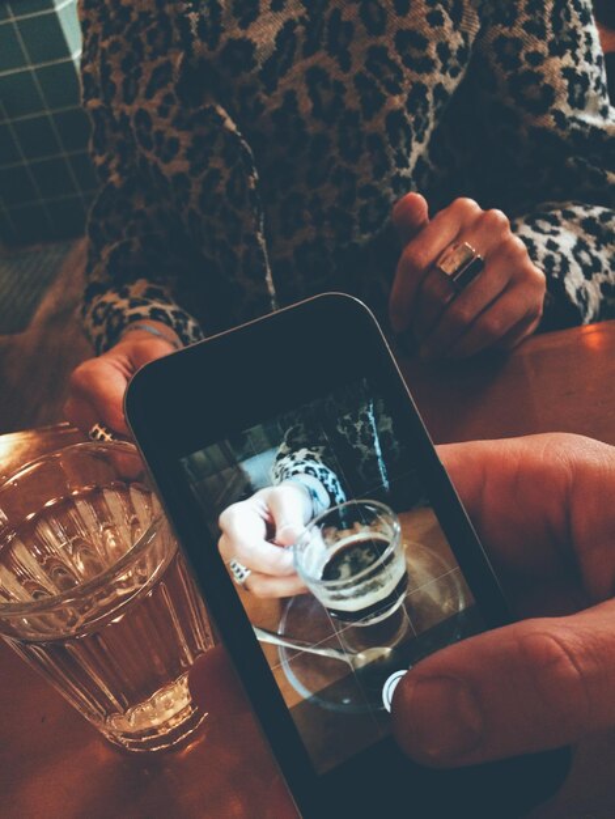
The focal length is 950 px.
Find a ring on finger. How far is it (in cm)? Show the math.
Position in the image: (459, 264)
Edges: (456, 293), (463, 242)
Size in the image = sqrt((463 - 456)^2 + (293 - 242)^2) = 51 px
Actual size: about 2.6 cm
Distance = focal length * actual size / size in the image = 950 * 2.6 / 51 = 48.4 cm
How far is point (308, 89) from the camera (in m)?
0.555
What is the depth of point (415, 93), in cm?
54.2
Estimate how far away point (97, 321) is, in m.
0.594
